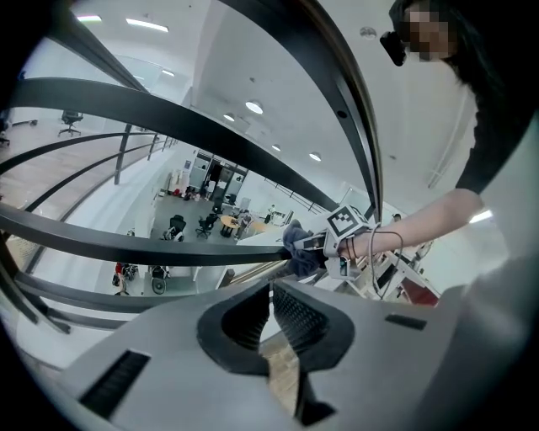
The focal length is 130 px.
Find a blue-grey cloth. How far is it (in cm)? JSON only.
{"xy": [304, 263], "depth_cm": 34.1}
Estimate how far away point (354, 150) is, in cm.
32.1
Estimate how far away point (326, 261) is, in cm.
30.2
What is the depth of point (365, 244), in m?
0.25
